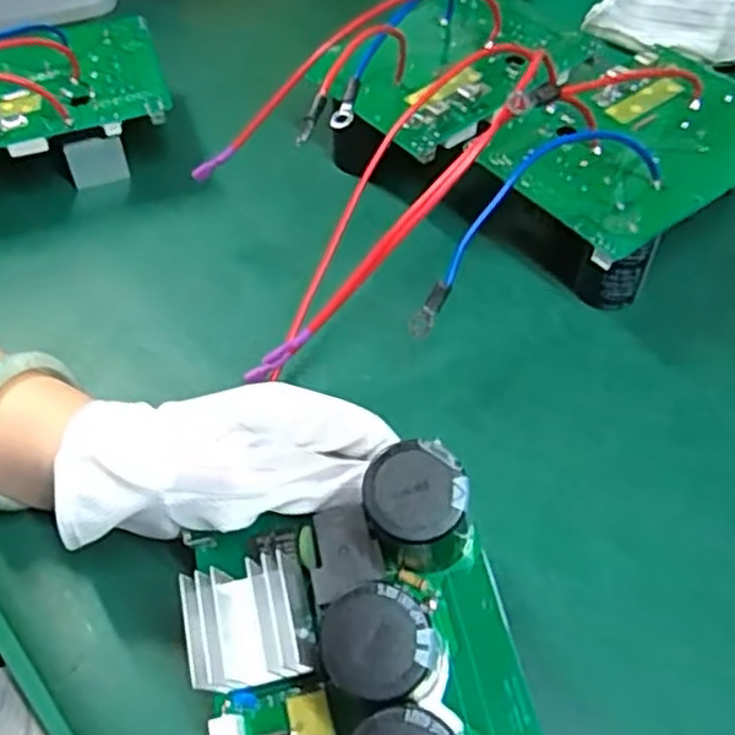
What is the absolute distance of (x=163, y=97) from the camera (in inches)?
17.99

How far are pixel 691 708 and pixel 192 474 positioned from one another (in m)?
0.207

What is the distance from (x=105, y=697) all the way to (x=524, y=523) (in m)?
0.190

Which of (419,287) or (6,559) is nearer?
(6,559)

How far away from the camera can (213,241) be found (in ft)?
1.511

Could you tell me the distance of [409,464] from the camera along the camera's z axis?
0.873 feet

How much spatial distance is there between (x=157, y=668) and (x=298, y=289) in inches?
8.36

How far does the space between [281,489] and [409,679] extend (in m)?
0.083

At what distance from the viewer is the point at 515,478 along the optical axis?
0.374 meters

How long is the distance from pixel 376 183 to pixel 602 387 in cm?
19.0

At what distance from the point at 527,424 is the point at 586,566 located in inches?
2.81

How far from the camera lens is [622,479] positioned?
37.7 cm

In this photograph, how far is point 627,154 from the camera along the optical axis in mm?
424

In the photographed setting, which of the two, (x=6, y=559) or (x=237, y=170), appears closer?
(x=6, y=559)

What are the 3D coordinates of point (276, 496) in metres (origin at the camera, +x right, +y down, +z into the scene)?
(-0.035, 0.047, 0.293)

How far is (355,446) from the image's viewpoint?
1.039 feet

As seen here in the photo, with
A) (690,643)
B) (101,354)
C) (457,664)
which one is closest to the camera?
(457,664)

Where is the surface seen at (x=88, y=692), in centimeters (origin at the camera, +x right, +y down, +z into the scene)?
(-11.2, 12.9, 31.3)

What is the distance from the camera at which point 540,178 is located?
16.42 inches

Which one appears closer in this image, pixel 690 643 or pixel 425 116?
pixel 690 643

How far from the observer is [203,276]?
0.448 metres

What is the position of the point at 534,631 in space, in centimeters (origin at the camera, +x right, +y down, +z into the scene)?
(6.6, 10.6, 33.4)

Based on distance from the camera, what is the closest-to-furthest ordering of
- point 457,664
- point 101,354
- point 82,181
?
point 457,664
point 101,354
point 82,181
